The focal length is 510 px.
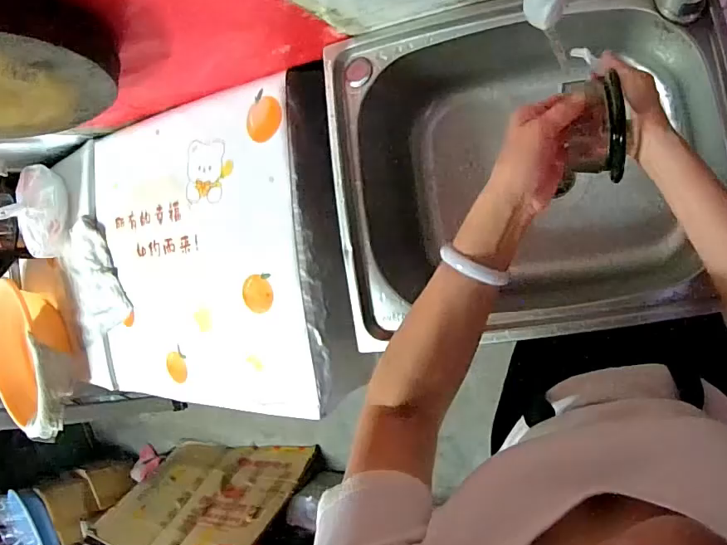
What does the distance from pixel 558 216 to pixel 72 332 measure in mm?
970

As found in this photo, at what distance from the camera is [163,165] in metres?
0.798

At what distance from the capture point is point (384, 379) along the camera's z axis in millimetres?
420

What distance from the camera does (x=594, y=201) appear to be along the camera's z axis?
0.663 m

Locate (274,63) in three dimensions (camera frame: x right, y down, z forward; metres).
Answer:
(-0.131, -0.276, 0.647)

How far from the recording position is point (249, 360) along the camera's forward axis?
2.450ft

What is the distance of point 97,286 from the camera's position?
889 millimetres

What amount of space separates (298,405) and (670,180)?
1.852 feet

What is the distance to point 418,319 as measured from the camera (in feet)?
1.385

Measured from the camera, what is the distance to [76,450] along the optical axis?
1996 millimetres

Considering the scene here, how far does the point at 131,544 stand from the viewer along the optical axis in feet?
4.363

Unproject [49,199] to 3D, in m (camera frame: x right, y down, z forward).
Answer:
(-0.625, -0.114, 0.853)

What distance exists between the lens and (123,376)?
89.8 centimetres

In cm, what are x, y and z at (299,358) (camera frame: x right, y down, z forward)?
(-9.2, 12.0, 70.6)
